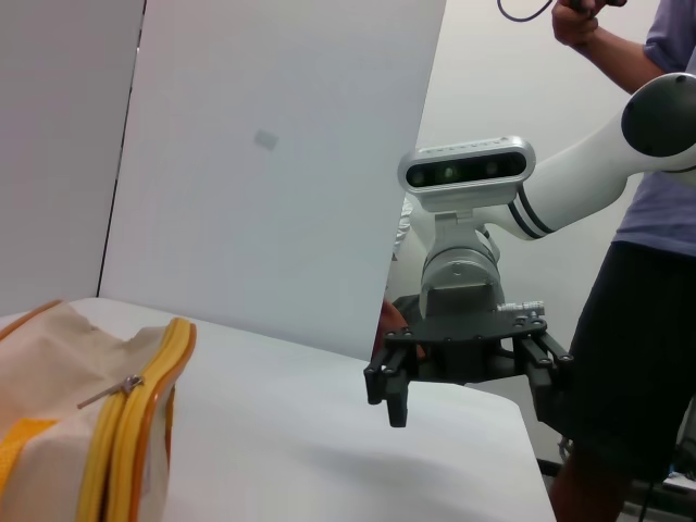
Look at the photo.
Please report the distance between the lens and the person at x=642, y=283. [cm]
About 92 cm.
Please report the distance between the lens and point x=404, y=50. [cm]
About 87 cm.
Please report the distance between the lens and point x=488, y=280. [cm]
About 52 cm.
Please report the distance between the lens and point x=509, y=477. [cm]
About 60 cm.
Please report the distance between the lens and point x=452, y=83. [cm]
About 180 cm.
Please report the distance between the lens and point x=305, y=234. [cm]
About 92 cm.
